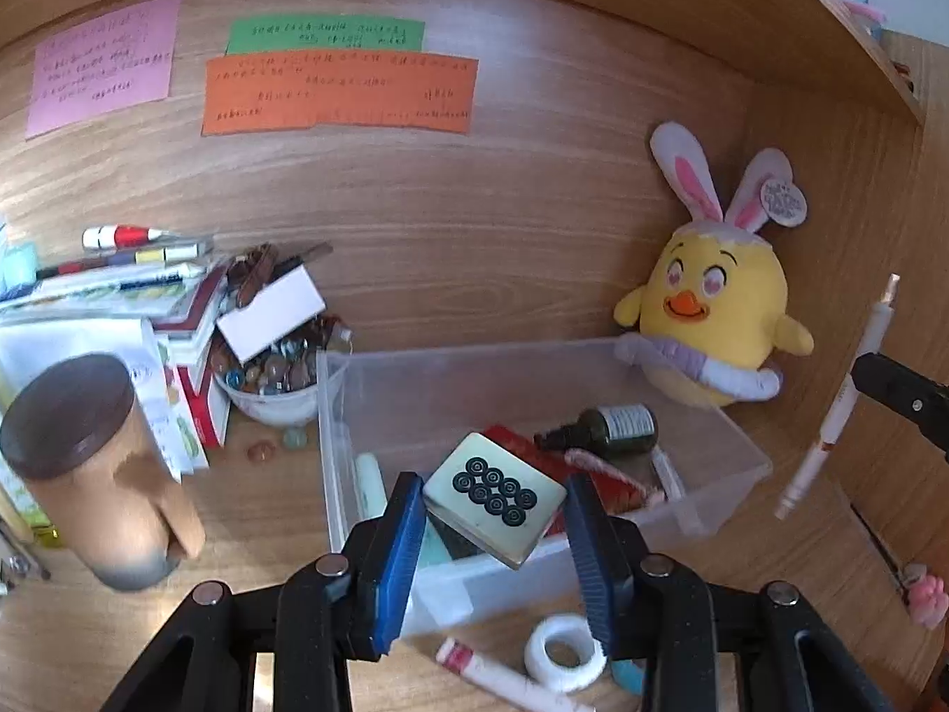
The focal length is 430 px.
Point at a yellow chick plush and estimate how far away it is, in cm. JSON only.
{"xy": [716, 323], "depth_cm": 33.4}
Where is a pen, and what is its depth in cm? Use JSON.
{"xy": [839, 405], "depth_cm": 16.1}
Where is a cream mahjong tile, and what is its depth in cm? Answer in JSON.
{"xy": [495, 497], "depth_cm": 11.6}
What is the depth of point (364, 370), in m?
0.268
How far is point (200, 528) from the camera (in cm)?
16.2
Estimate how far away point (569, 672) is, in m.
0.165
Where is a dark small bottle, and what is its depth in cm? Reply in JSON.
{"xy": [612, 428], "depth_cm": 29.4}
